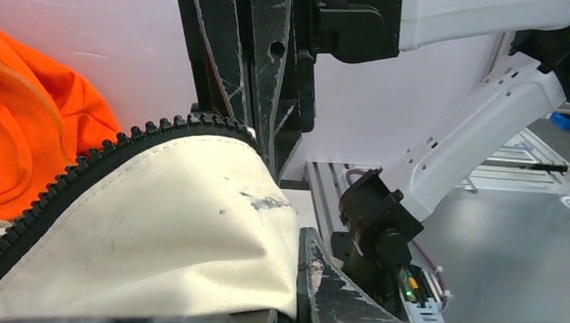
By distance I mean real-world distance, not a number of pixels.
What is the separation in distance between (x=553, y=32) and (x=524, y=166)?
563mm

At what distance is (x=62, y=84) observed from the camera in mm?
669

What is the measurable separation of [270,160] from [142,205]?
125mm

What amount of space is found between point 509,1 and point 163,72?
51.2cm

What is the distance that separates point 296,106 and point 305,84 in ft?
0.048

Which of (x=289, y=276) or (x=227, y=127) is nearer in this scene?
(x=289, y=276)

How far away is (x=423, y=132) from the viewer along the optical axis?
0.800m

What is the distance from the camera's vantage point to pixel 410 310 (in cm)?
52.3

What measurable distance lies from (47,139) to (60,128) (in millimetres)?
24

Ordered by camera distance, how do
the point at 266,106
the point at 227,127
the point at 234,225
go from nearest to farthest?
the point at 234,225 < the point at 227,127 < the point at 266,106

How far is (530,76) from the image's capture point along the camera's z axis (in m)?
0.417

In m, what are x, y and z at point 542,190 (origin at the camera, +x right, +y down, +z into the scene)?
(0.493, 0.055, 0.817)

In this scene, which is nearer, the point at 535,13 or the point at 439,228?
the point at 535,13

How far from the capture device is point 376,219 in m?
0.452

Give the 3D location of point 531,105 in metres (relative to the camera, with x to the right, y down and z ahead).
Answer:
(0.241, -0.054, 0.421)

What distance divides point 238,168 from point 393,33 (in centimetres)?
27.8

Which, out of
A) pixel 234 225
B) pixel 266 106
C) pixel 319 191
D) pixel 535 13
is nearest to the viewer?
pixel 234 225

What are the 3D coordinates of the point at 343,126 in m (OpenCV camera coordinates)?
(0.105, -0.062, 0.784)

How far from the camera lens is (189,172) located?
96 mm

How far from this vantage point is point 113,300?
8.3 centimetres

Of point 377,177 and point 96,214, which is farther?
point 377,177

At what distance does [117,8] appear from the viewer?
2.166ft

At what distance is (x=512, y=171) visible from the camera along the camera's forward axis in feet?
2.868
